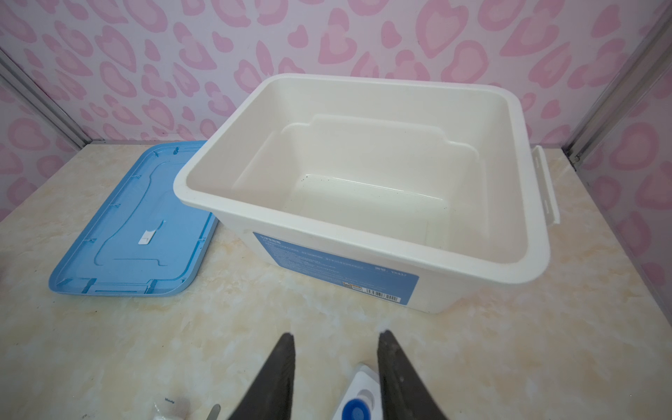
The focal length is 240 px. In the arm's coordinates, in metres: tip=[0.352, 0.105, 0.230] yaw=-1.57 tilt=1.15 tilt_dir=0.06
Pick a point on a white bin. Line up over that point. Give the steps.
White bin: at (372, 181)
Spot straight below the gripper: (353, 384)
Offset right in the picture ~ 0.049 m
Offset up in the picture ~ 0.284 m
Picture right, in the arm's axes = (cos(yaw), sin(yaw)) = (cos(-1.57), sin(-1.57)) = (0.001, -1.000)
Picture up, in the arm's axes = (-sin(yaw), cos(yaw)) = (1.000, 0.001)
Move = offset right * picture right + offset up * picture up = 0.049 * (0.001, -1.000) + 0.284 * (1.000, 0.001) = (0.284, -0.049) m
Goal = tip + move = (0.352, 0.105) + (0.284, -0.049) = (0.636, 0.056) m
Distance to move = sqrt(0.284**2 + (-0.049)**2) = 0.288 m
Lined up to begin with (within 0.02 m)? 0.288 >= 0.02, so no
